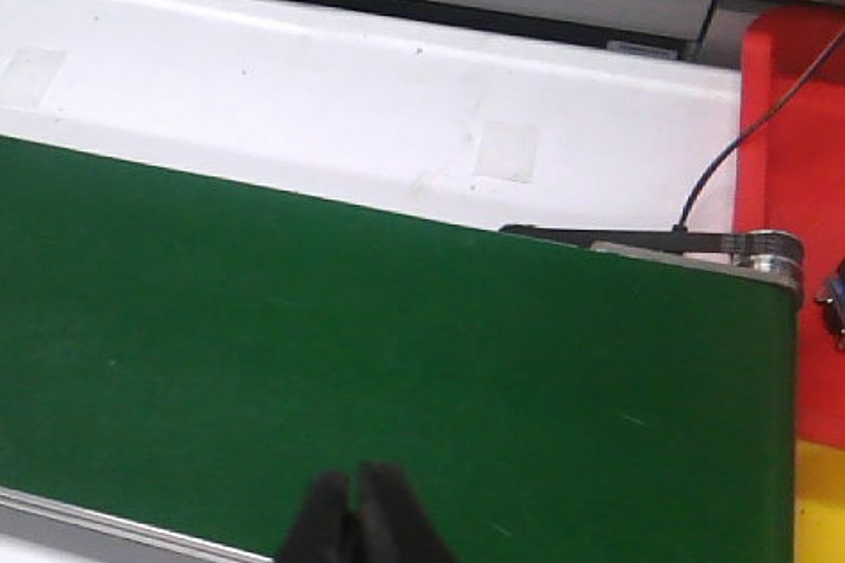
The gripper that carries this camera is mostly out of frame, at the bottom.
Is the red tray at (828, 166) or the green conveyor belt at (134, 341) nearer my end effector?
green conveyor belt
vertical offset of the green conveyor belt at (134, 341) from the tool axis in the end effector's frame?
down: 2.4 inches
